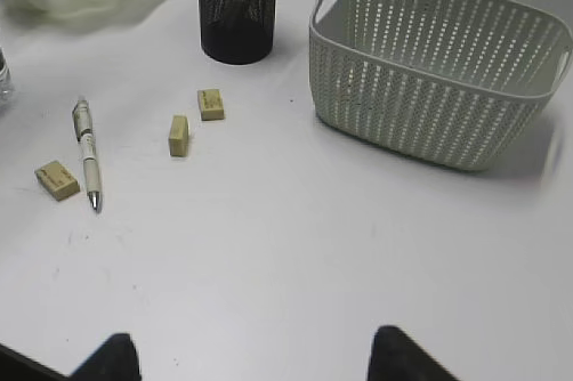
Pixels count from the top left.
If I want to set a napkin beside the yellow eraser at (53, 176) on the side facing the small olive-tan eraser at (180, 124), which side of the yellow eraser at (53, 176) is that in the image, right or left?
right
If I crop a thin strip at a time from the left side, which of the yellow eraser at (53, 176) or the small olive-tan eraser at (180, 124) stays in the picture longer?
the small olive-tan eraser
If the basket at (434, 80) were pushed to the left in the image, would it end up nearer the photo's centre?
yes
